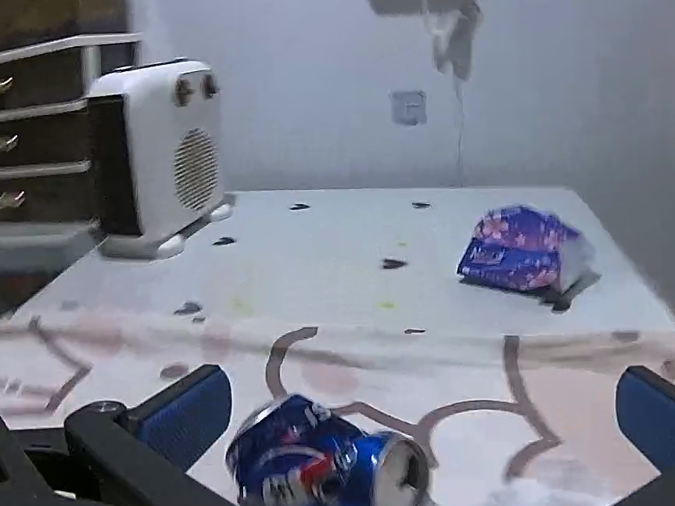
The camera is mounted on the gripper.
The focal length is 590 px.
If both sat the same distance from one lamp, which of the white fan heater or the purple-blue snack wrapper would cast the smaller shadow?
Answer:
the purple-blue snack wrapper
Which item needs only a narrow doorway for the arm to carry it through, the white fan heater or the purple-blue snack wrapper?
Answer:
the purple-blue snack wrapper
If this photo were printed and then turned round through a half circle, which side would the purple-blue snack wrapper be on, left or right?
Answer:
left
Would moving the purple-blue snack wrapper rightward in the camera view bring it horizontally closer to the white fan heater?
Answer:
no
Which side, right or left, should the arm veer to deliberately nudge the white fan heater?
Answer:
left
